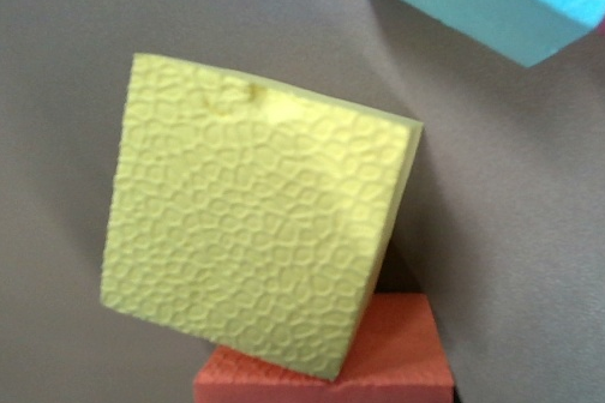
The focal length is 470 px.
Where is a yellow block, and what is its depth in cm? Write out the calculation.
Pixel: (259, 187)
Edge pixels: (116, 178), (381, 253)
Size in pixels = √((381 − 116)² + (253 − 178)²) = 275 px
Actual size ≈ 5.9 cm
Distance = focal length × actual size ÷ size in pixels = 470 × 5.9 ÷ 275 = 10.1 cm
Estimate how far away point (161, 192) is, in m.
0.098
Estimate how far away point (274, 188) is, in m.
0.095
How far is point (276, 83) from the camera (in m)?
0.107
